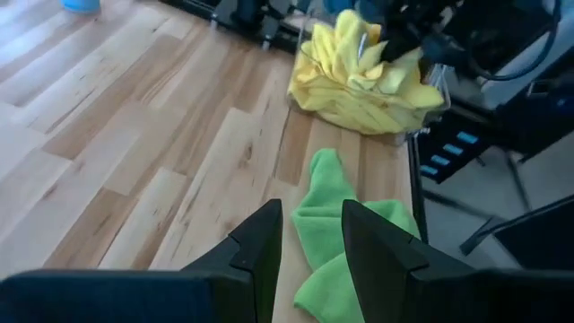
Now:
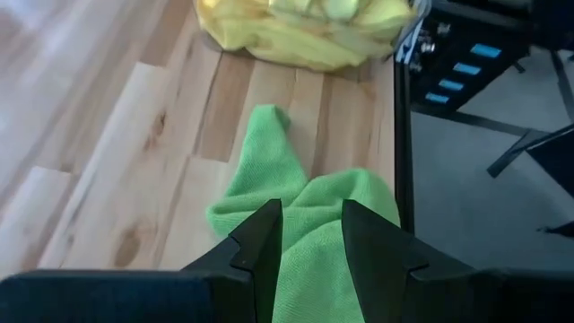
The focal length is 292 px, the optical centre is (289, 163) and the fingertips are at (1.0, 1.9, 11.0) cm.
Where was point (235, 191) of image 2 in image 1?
[310, 203]
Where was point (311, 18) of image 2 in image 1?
[374, 96]
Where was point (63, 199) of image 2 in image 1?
[181, 193]
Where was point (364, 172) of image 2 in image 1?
[399, 202]
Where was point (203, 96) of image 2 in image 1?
[278, 138]
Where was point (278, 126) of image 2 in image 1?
[338, 164]
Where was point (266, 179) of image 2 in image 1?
[331, 199]
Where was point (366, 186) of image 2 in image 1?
[401, 211]
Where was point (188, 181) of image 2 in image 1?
[270, 194]
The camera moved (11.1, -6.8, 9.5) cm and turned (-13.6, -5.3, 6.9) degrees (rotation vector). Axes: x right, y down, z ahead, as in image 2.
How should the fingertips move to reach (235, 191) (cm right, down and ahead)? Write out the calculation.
Same point in image 1: (310, 203)
Lens distortion: small
Corrected for the turn = (310, 203) rotated by (13.6, 5.3, -6.9) degrees = (338, 129)
Parallax in x = 338 - 235 = 103 px
Pixels from centre = 338 - 289 = 49 px
Depth = (focal length · move right - pixels from centre · move ahead) / parallax = (292 · 11.1 - 49 · 9.5) / 103 = (3241.2 - 465.5) / 103 = 2775.7 / 103 = 26.9 cm
Right of the camera = (x - centre x) · depth / focal length = (235 - 289) · 26.9 / 292 = -5.0 cm
Down from the camera = (y - centre y) · depth / focal length = (191 - 163) · 26.9 / 292 = 2.6 cm
Offset = (right, down, depth) - fingertips = (-5.0, 2.6, 26.9) - (1.0, 1.9, 11.0) = (-6.0, 0.7, 15.9) cm
Between the fingers? no
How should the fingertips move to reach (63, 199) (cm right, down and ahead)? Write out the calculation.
Same point in image 1: (181, 193)
Lens distortion: small
Corrected for the turn = (181, 193) rotated by (13.6, 5.3, -6.9) degrees = (211, 134)
Parallax in x = 211 - 63 = 148 px
Pixels from centre = 211 - 289 = -78 px
Depth = (focal length · move right - pixels from centre · move ahead) / parallax = (292 · 11.1 - (-78) · 9.5) / 148 = (3241.2 - (-741)) / 148 = 3982.2 / 148 = 26.9 cm
Right of the camera ≈ -21.2 cm
Down from the camera ≈ 3.3 cm
Offset = (right, down, depth) - fingertips = (-21.2, 3.3, 26.9) - (1.0, 1.9, 11.0) = (-22.2, 1.4, 15.9) cm
Between the fingers? no
